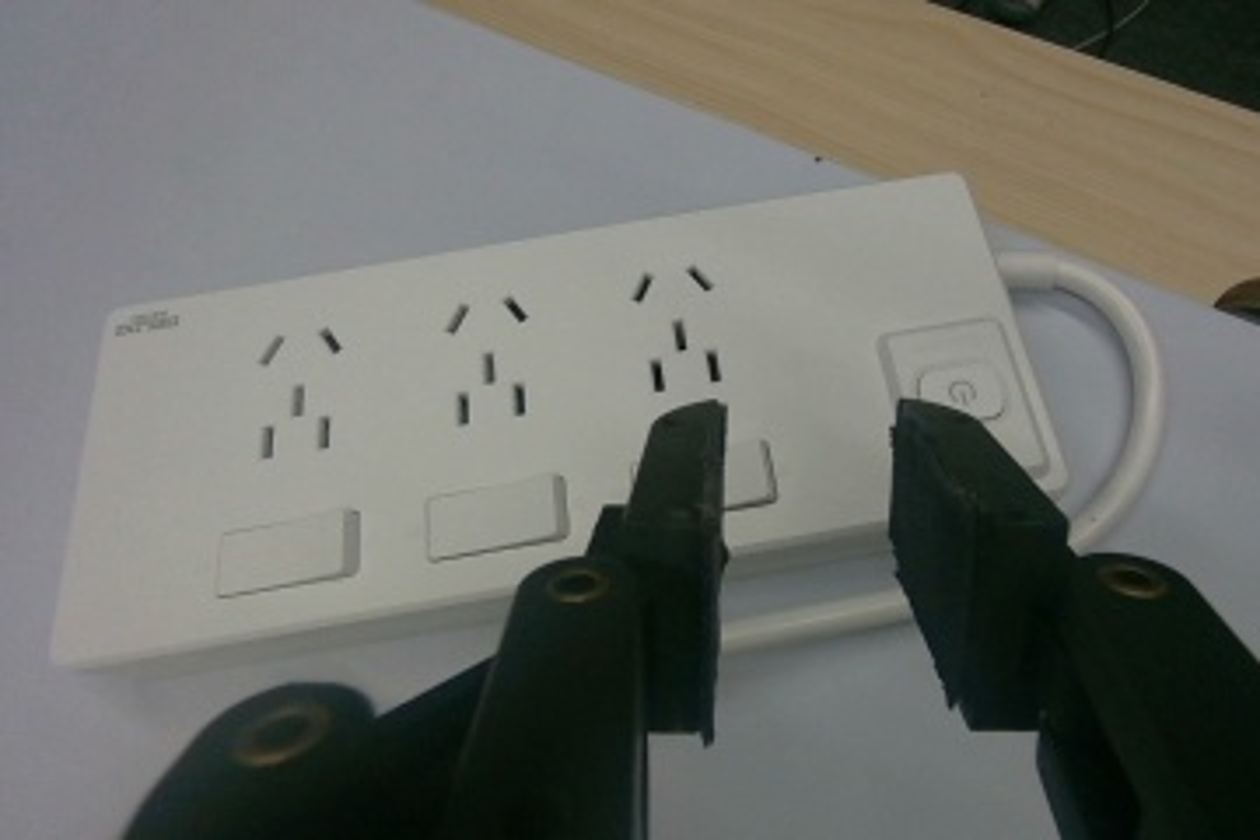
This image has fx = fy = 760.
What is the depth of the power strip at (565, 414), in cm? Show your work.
True span ≈ 25.2 cm
Edge pixels: (81, 475), (1154, 342)
Span in pixels = √((1154 - 81)² + (475 - 342)²) = 1081 px
Distance = focal length · true span / span in pixels = 760 · 25.2 / 1081 = 17.7 cm
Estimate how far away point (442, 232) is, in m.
0.219
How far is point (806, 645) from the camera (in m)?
0.170
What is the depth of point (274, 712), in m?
0.062
